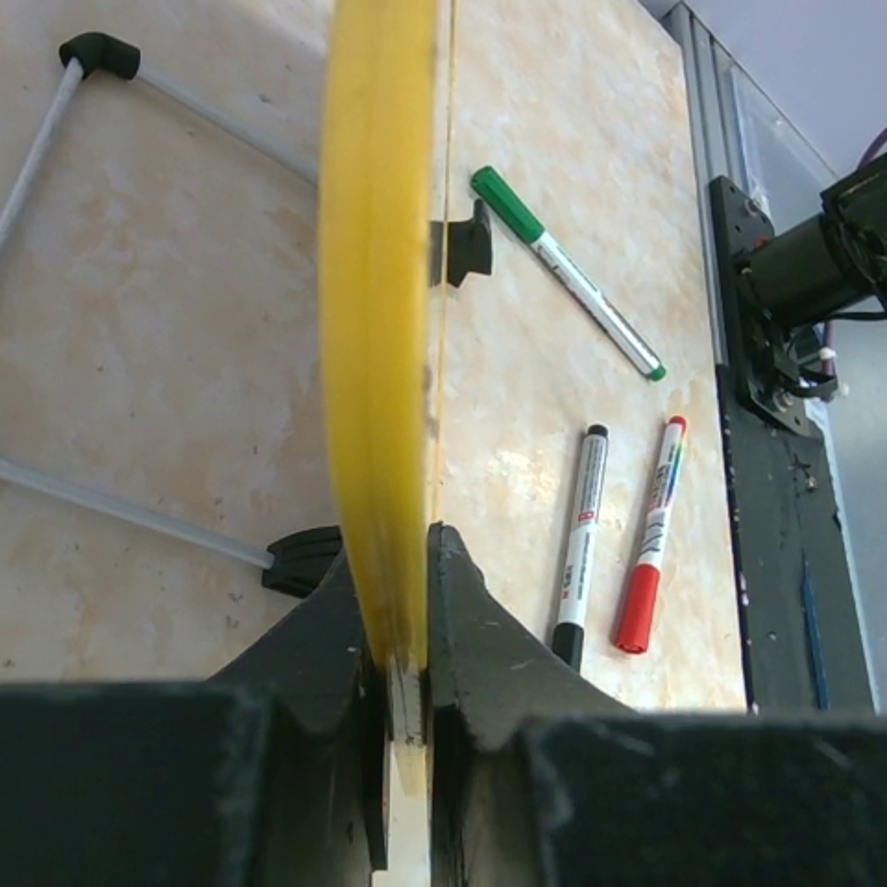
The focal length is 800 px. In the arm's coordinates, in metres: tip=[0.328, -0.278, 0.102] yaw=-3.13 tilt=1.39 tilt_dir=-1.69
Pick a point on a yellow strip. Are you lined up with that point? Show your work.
Yellow strip: pixel (377, 128)
Where the gripper would land if it went straight down: (207, 641)
Gap right in the picture ≈ -0.059 m, after correcting for the viewing angle (in raw pixels, the point is right of the landing spot)
Gap up in the picture ≈ -0.002 m
Picture right, in the arm's axes = (cos(yaw), sin(yaw)) = (cos(-3.13), sin(-3.13)) = (-1.000, -0.012)
Picture up, in the arm's axes = (-sin(yaw), cos(yaw)) = (0.012, -1.000)
Move = gap right × picture right + gap up × picture up = -0.059 × (-1.000, -0.012) + (-0.002) × (0.012, -1.000) = (0.059, 0.003) m
New position = tip + move = (0.328, -0.278) + (0.059, 0.003) = (0.387, -0.275) m
Distance to move = √(0.059² + 0.003²) = 0.059 m
Lined up (within 0.02 m)? 0.059 ≥ 0.02, so no
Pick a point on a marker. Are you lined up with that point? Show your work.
Marker: pixel (492, 189)
Where the gripper would land if it went straight down: (207, 641)
Gap right in the picture ≈ 0.112 m
Gap up in the picture ≈ 0.228 m
Picture right, in the arm's axes = (cos(yaw), sin(yaw)) = (cos(-3.13), sin(-3.13)) = (-1.000, -0.012)
Picture up, in the arm's axes = (-sin(yaw), cos(yaw)) = (0.012, -1.000)
Move = gap right × picture right + gap up × picture up = 0.112 × (-1.000, -0.012) + 0.228 × (0.012, -1.000) = (-0.109, -0.229) m
New position = tip + move = (0.328, -0.278) + (-0.109, -0.229) = (0.219, -0.507) m
Distance to move = √((-0.109)² + (-0.229)²) = 0.254 m
Lined up (within 0.02 m)? 0.254 ≥ 0.02, so no
